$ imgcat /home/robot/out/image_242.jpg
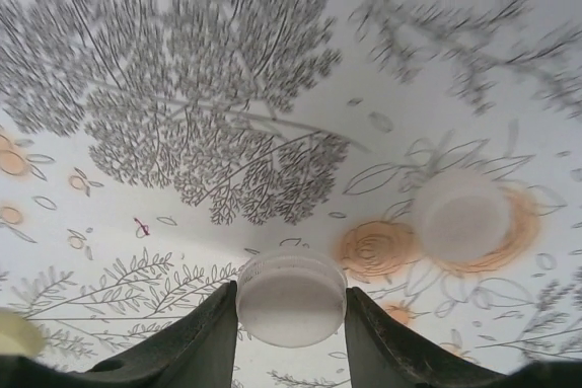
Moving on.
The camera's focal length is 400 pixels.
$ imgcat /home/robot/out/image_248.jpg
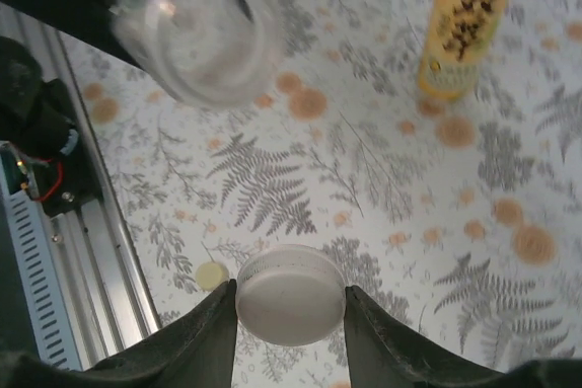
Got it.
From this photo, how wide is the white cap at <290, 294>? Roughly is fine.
About 37mm across.
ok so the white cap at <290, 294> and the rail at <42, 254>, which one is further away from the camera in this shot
Looks like the rail.
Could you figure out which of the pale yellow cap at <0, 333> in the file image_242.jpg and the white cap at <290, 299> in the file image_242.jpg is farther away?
The pale yellow cap is the farther one.
